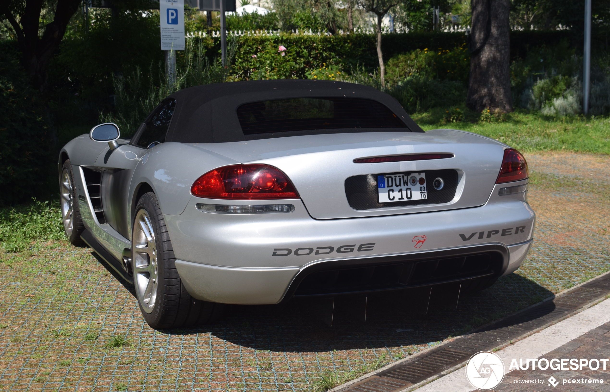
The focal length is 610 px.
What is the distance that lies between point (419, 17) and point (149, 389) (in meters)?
38.9

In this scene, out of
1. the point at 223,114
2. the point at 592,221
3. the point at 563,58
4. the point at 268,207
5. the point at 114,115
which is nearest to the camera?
the point at 268,207

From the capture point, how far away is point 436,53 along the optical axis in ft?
66.0

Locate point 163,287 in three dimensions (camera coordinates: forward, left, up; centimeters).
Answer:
(343, 79, -51)

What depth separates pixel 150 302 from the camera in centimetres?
366

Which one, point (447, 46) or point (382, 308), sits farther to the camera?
point (447, 46)

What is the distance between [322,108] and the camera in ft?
13.5

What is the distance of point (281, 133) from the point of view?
3.73m

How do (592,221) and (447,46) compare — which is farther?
(447,46)

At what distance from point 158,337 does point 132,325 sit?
29cm

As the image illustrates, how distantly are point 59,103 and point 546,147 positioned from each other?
40.5 ft

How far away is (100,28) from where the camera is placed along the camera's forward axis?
50.9 ft

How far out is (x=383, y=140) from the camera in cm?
341

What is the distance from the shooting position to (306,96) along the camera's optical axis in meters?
4.09

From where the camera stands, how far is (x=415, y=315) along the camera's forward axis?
12.9 feet

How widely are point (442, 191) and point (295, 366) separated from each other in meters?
1.23

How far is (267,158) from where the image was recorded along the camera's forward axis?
3.11m

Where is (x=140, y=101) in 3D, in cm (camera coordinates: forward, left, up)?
(1005, 269, 154)

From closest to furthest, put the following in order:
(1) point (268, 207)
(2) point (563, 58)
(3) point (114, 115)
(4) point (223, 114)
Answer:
1. (1) point (268, 207)
2. (4) point (223, 114)
3. (3) point (114, 115)
4. (2) point (563, 58)

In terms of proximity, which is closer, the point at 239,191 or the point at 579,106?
the point at 239,191

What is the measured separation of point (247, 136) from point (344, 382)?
60.4 inches

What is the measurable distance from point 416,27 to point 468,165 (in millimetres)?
36745

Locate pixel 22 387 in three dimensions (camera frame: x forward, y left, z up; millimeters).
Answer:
(2963, 1360, -921)
